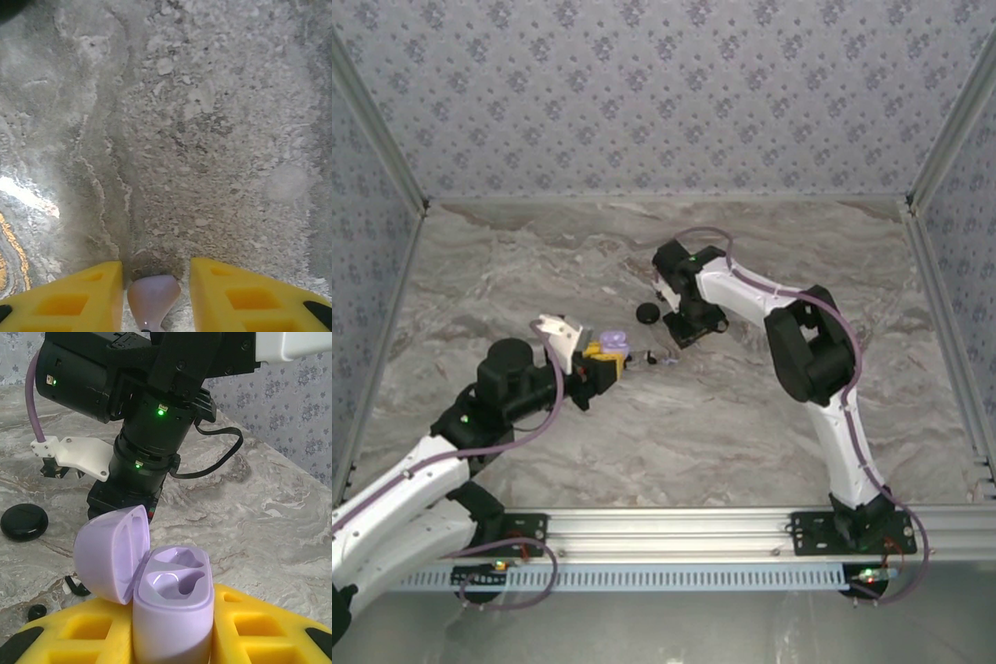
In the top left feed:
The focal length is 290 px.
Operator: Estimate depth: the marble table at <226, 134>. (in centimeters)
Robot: ~7.8 centimeters
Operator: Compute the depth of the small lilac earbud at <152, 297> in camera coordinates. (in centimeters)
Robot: ~8.7 centimeters
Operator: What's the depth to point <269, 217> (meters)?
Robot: ~0.088 meters
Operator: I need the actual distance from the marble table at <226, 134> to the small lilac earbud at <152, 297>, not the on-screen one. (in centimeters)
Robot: ~5.3 centimeters
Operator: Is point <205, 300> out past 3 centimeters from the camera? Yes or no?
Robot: yes
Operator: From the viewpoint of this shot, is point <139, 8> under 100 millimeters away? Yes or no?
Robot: yes
